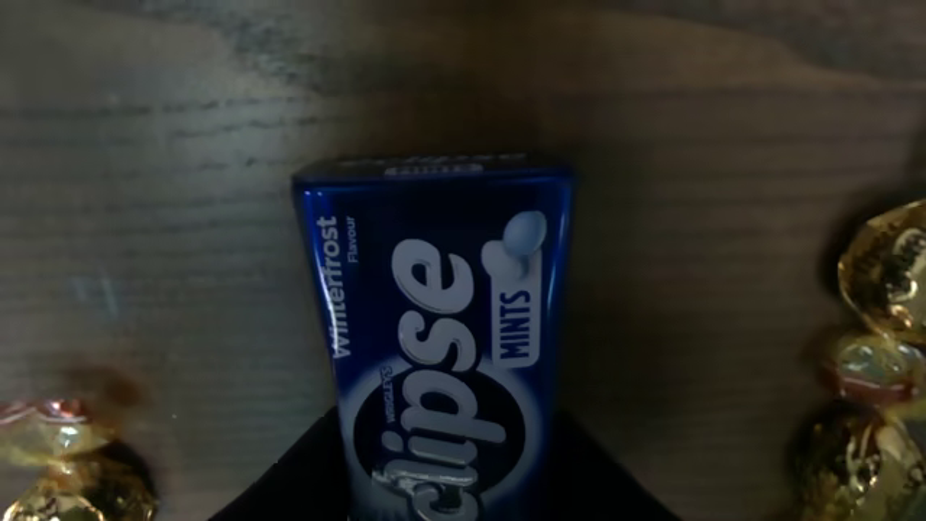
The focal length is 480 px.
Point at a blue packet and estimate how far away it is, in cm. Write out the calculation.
Location: (436, 232)
Opposite edges: (327, 337), (556, 337)
Size in pixels = 556 - 327 = 229 px
Real size ≈ 3.3 cm
Distance from the camera = focal length · real size / size in pixels = 480 · 3.3 / 229 = 6.9 cm
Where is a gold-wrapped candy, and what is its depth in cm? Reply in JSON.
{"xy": [91, 486], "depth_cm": 9.2}
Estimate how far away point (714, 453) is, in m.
0.109
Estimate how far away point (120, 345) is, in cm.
9.4
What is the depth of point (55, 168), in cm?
8.3
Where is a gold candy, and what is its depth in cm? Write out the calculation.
Location: (883, 262)
Opposite edges: (881, 214), (881, 332)
Size in pixels = 332 - 214 = 118 px
Real size ≈ 2.3 cm
Distance from the camera = focal length · real size / size in pixels = 480 · 2.3 / 118 = 9.4 cm
